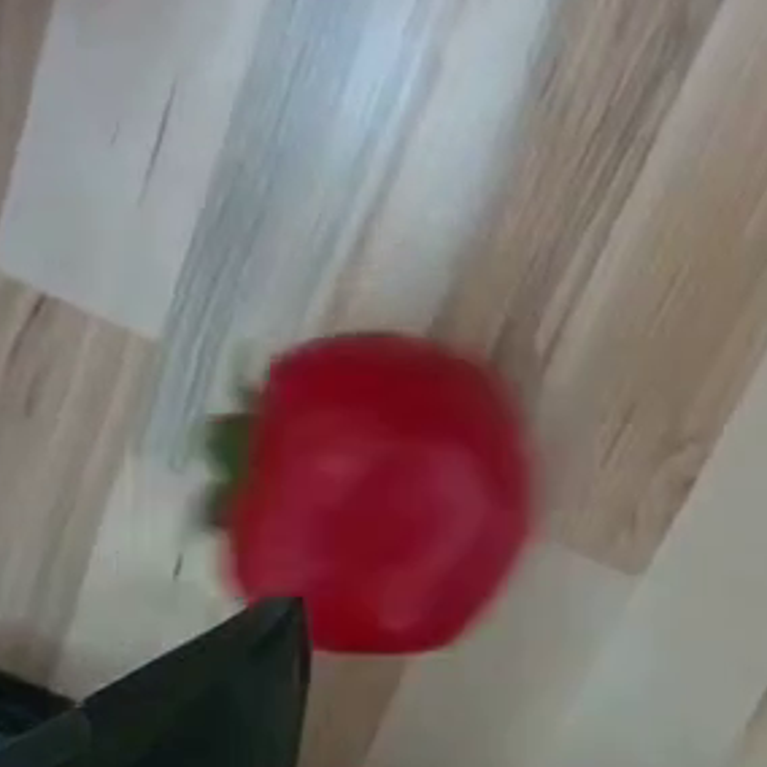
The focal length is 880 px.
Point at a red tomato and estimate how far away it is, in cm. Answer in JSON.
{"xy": [376, 509], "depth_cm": 16.5}
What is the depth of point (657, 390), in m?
0.207
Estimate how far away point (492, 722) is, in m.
0.237
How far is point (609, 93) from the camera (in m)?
0.188
